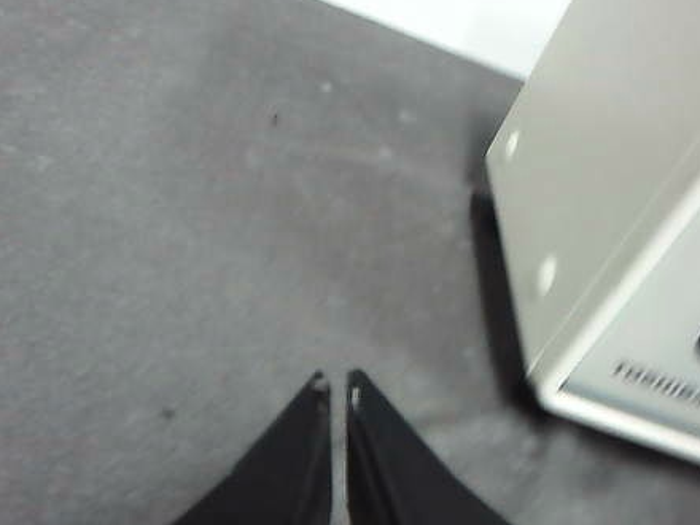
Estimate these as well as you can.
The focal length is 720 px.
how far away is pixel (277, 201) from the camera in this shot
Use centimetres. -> around 38.5 cm
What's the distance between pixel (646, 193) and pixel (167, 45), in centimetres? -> around 34.3 cm
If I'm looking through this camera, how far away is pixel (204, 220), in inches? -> around 13.7 in
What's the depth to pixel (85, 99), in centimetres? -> around 39.2 cm
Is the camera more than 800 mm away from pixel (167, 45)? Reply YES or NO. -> NO
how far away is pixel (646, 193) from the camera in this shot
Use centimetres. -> around 25.7 cm
